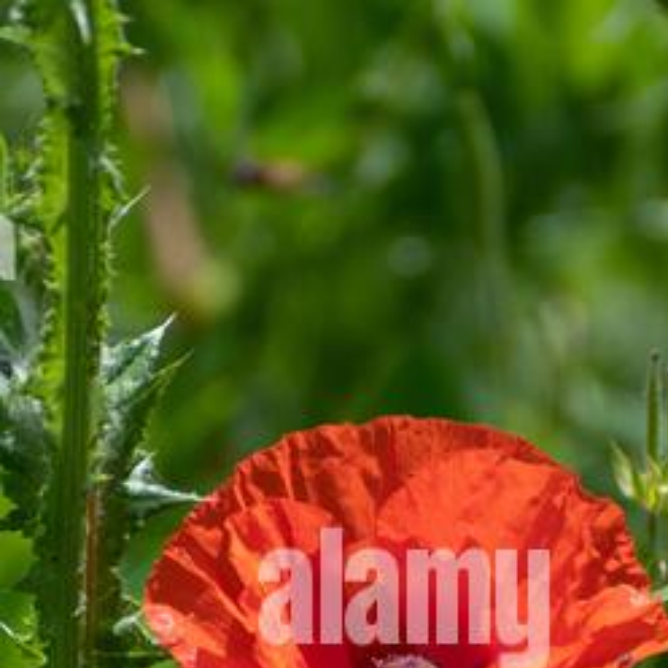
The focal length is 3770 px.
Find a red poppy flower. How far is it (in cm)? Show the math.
Location: (399, 515)
Opposite edges: (146, 596), (647, 596)
Apparent size = 647 - 146 = 501 px
True size ~ 6.5 cm
Depth = focal length * true size / apparent size = 3770 * 6.5 / 501 = 48.9 cm
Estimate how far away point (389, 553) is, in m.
0.499
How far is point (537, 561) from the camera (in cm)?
49.2
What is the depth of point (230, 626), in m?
0.478
